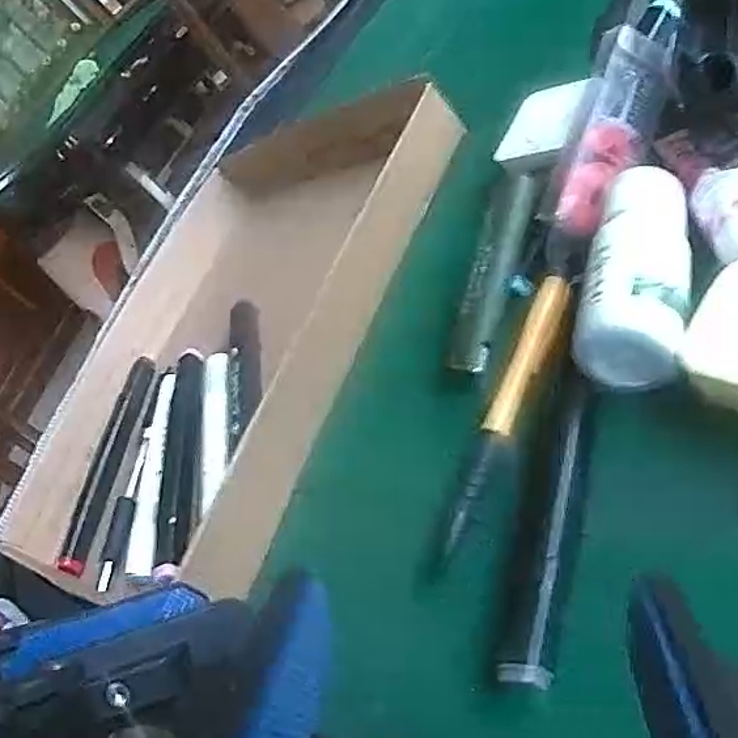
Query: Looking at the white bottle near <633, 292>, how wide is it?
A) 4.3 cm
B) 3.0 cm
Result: B
